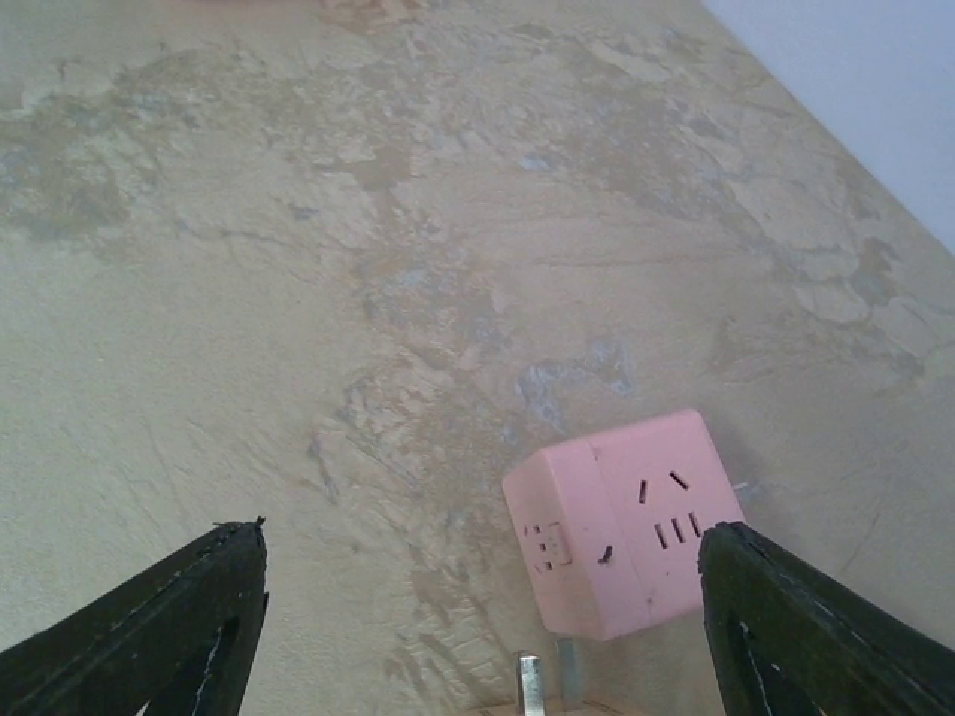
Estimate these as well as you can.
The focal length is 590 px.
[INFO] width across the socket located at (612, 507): 7.9 cm
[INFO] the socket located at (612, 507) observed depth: 17.9 cm
